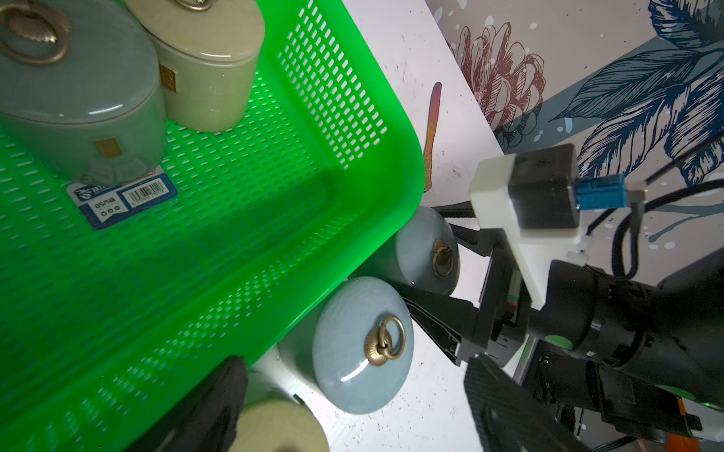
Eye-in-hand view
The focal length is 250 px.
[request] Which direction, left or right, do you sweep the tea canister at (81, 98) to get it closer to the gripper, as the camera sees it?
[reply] right
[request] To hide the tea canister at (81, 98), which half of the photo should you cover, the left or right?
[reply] left
